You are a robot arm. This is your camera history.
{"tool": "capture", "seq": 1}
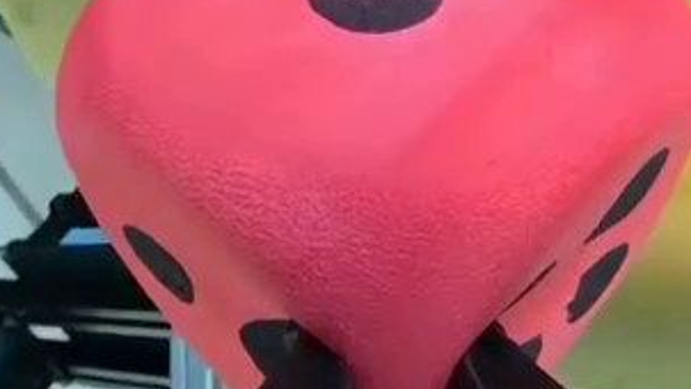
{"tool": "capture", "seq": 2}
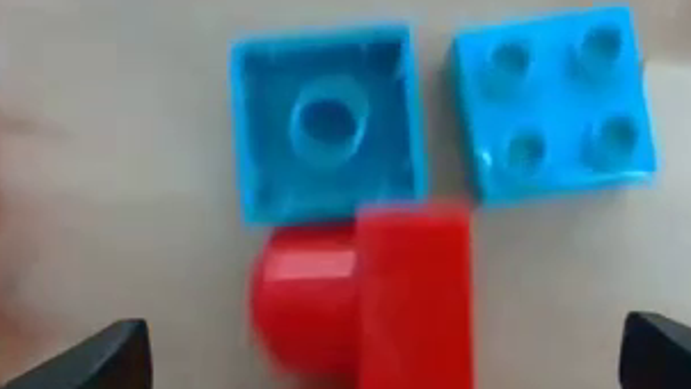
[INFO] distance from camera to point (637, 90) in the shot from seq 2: 13 centimetres
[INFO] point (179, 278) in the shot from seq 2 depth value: 15 centimetres
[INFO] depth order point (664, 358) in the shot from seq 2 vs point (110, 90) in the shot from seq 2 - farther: Point (110, 90) in the shot from seq 2
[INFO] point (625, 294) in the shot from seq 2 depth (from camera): 15 centimetres
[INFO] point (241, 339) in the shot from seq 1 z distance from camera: 11 centimetres
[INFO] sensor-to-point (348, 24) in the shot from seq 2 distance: 16 centimetres
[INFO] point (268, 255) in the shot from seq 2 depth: 13 centimetres
